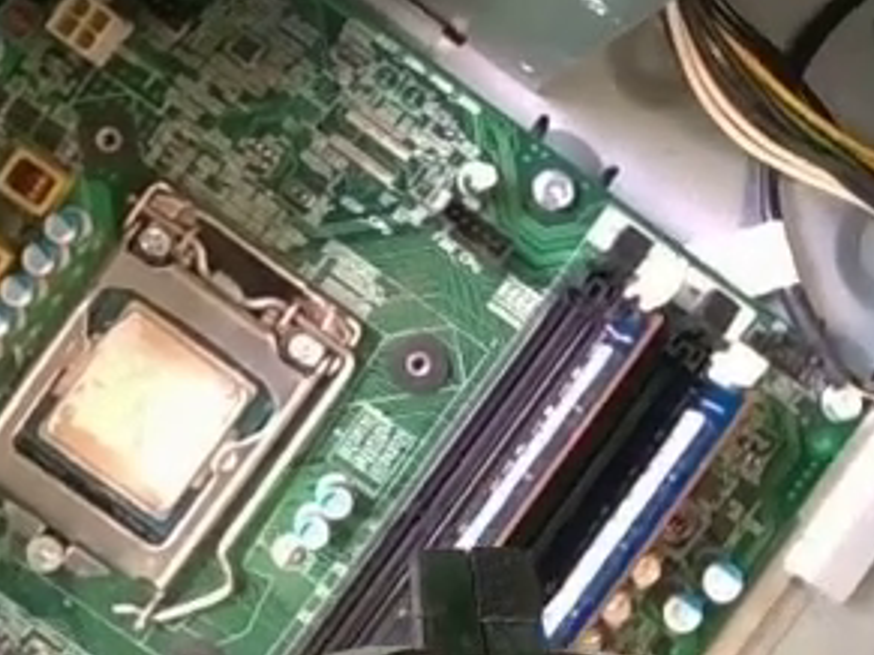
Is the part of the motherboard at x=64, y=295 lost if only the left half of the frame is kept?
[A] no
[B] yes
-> A
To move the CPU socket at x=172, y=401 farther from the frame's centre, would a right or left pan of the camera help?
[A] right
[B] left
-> A
